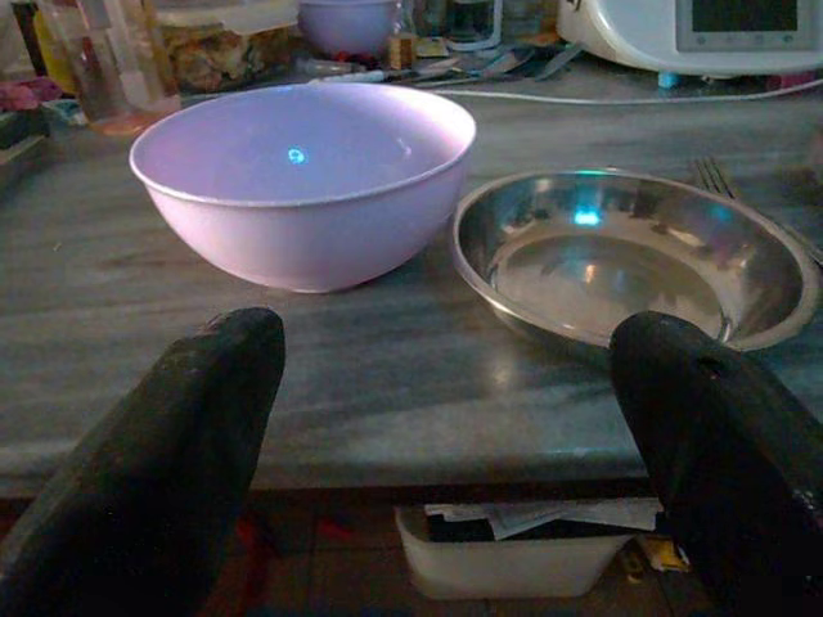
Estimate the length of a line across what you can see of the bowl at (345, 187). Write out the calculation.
Physical span: about 11.7 cm
Opposite edges: (147, 187), (459, 187)
Span in pixels = 459 - 147 = 312 px
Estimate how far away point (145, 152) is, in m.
0.217
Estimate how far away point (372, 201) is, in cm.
17.6
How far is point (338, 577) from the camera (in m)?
0.819
